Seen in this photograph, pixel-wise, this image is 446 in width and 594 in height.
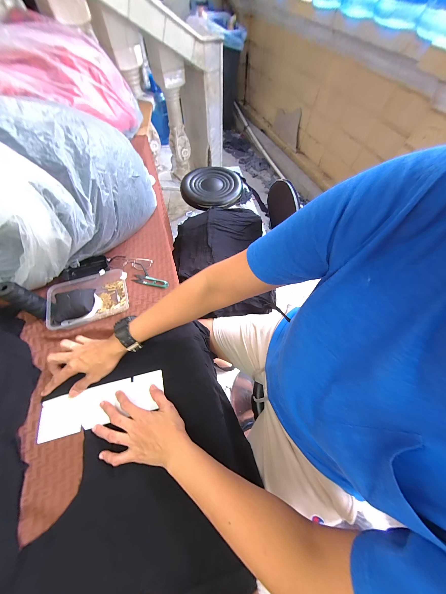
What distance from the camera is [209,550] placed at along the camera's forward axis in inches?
11.35

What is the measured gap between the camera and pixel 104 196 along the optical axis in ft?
1.423

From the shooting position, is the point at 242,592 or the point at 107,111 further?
the point at 107,111

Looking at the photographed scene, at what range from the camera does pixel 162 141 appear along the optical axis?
6.440ft

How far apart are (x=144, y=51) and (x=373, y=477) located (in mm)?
2742

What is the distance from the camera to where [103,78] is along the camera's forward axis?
2.120 ft

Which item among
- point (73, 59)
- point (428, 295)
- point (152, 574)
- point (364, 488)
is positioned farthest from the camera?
point (73, 59)

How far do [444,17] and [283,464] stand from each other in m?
1.686

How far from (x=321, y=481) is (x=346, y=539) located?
0.186 m

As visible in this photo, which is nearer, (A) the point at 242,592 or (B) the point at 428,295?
(B) the point at 428,295

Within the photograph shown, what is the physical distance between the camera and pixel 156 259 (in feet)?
1.840

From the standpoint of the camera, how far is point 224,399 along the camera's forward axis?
51.9cm

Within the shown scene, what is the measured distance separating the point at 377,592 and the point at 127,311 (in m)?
0.529

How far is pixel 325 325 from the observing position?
10.51 inches

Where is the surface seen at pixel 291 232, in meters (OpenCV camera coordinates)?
(0.084, -0.079, 0.235)

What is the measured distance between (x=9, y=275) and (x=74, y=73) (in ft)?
2.169

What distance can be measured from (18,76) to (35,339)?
70.5 cm

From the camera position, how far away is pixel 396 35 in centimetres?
92.9

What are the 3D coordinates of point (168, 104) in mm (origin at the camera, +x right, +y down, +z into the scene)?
(-296, -1039, 1039)

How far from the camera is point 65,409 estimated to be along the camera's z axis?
0.377m

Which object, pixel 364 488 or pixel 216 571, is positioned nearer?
pixel 364 488

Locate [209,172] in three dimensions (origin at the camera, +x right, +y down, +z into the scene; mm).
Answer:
(-72, -651, 1004)

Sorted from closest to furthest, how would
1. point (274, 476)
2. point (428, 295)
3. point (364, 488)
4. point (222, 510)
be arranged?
point (428, 295)
point (364, 488)
point (222, 510)
point (274, 476)
